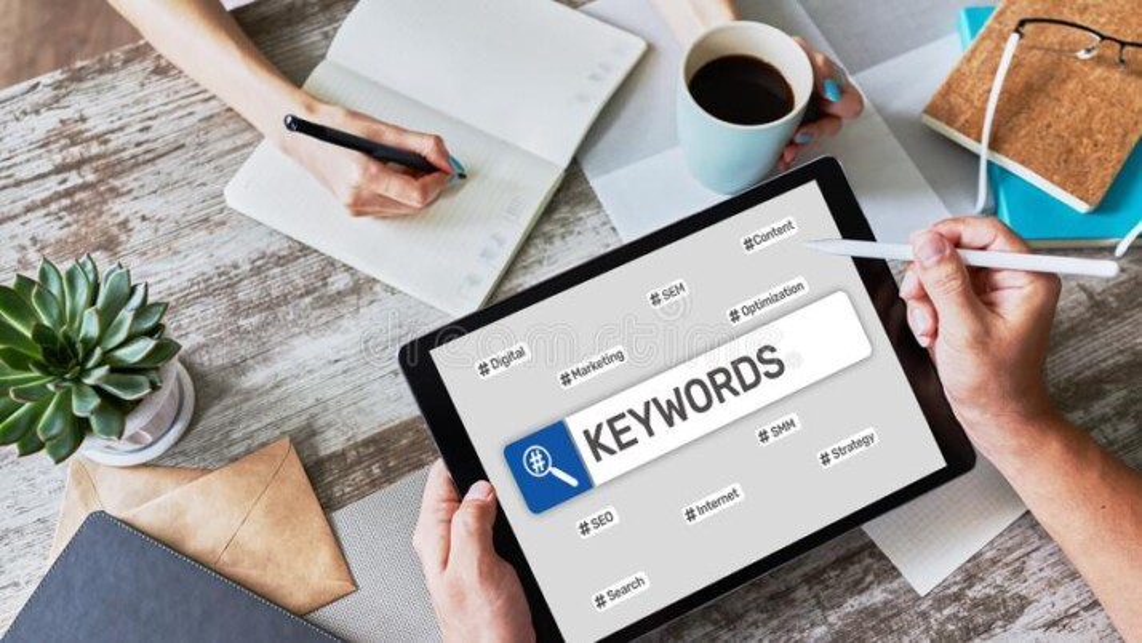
**Question:** Give the 3D distance separating the coffee cup seen at column 738, row 128 and the black pen seen at column 367, row 146. A rough figure will do. Spell it out.
**Answer:** twenty-one centimetres

**Question:** how far away is the blue notebook seen at column 1046, row 208 from the camera in this shot
A rough figure will do. Spell it out.
**Answer:** sixty-eight centimetres

**Question:** I want to know how far the black pen seen at column 367, row 146 is from the camera. A rough figure will do. Spell it out.
**Answer:** sixty-five centimetres

**Question:** From the viewpoint of this shot, is the coffee cup under 100 centimetres away?
**Answer:** yep

